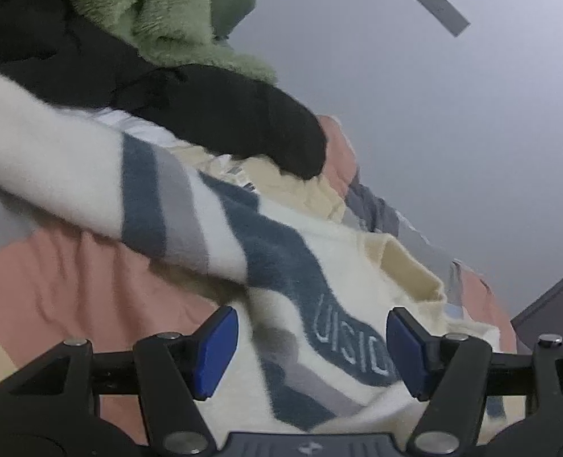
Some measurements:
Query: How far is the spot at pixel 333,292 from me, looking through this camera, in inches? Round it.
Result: Approximately 18 in.
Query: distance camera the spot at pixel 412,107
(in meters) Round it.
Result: Somewhere near 1.65 m.
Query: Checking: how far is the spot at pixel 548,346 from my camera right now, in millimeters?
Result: Somewhere near 90 mm.
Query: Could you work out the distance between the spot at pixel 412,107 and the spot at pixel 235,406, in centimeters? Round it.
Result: I get 163 cm.
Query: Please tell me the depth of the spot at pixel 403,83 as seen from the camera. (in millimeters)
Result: It's about 1620 mm away.
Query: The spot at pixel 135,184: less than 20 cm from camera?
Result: nope
